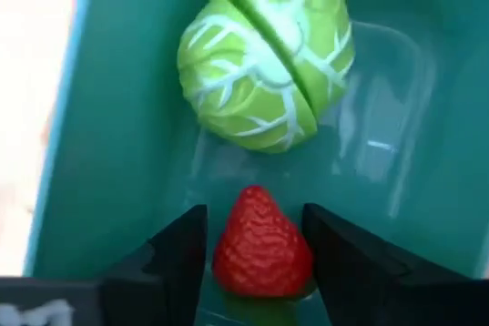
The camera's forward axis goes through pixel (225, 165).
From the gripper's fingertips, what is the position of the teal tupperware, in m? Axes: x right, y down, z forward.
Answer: (0.052, -0.019, -0.005)
